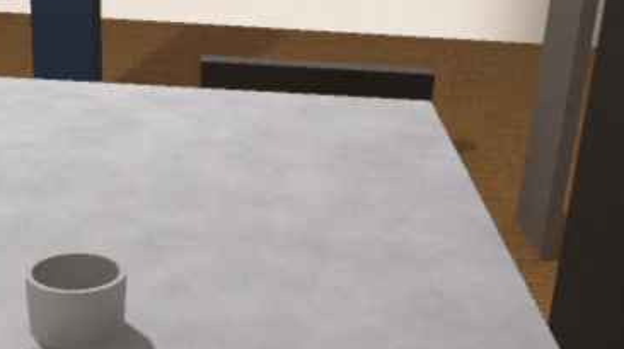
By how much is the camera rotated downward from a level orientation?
19°.
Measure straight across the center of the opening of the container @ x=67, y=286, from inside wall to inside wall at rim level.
5.5cm.
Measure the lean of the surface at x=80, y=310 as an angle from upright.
2°.
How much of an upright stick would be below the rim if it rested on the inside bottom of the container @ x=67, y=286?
3.6cm.
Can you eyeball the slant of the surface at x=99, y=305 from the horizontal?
88°.
